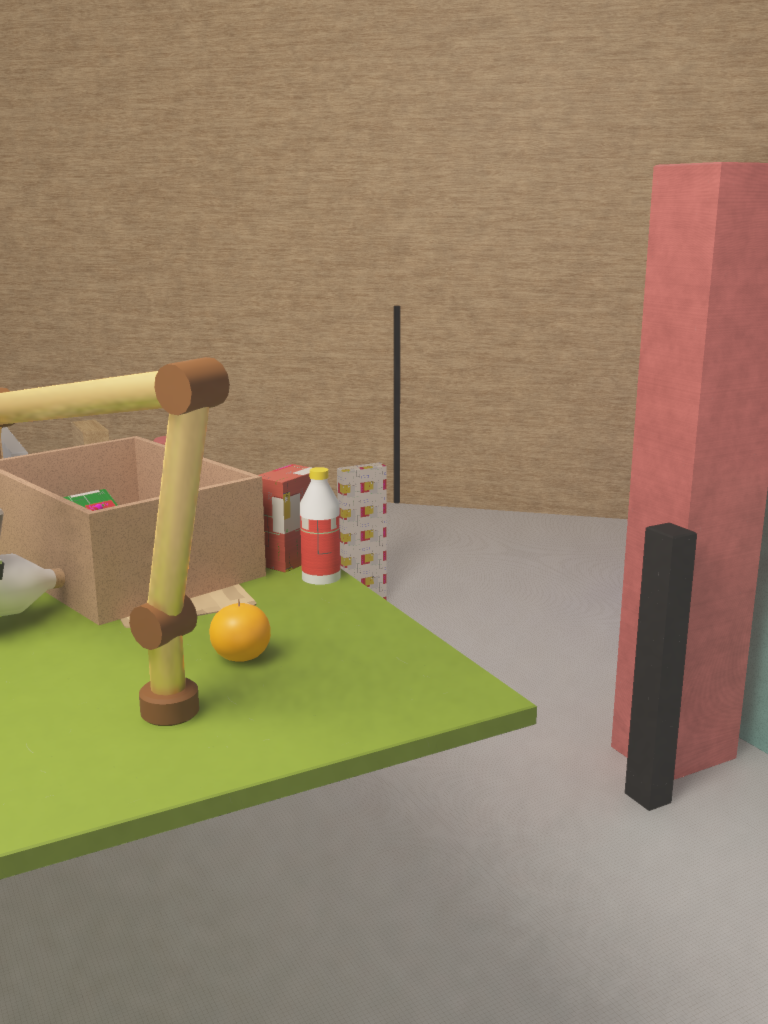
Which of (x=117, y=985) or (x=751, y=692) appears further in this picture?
(x=751, y=692)

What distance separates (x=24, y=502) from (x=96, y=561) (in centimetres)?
22.6

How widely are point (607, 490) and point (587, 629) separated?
4.481ft

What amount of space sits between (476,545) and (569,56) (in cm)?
212.7

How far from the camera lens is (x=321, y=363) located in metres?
4.937

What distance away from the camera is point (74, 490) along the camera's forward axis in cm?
181.9

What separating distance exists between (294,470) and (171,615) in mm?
585

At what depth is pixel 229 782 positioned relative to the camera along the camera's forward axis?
3.525 feet

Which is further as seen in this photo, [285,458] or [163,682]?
[285,458]

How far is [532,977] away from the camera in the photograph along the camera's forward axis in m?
1.961

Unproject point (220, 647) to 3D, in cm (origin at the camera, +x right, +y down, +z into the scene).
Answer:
(-21.6, 17.9, 132.7)

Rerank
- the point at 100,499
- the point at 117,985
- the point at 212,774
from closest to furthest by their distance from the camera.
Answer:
1. the point at 212,774
2. the point at 100,499
3. the point at 117,985

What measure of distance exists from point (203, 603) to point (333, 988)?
886 mm

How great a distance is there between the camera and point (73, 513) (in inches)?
57.31

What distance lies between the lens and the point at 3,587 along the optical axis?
140.0 centimetres

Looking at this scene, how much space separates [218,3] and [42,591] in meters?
3.936

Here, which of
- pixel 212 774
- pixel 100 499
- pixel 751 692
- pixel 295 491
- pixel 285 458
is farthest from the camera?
pixel 285 458

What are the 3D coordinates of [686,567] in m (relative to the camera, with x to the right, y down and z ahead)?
(0.700, 0.128, 2.325)

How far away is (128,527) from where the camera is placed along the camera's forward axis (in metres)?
1.466

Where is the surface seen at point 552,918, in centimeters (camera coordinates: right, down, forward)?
(35.6, 85.9, 212.2)

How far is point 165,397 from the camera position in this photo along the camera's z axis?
1.049m

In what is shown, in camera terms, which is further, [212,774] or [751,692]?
[751,692]

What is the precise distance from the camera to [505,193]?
14.760 feet
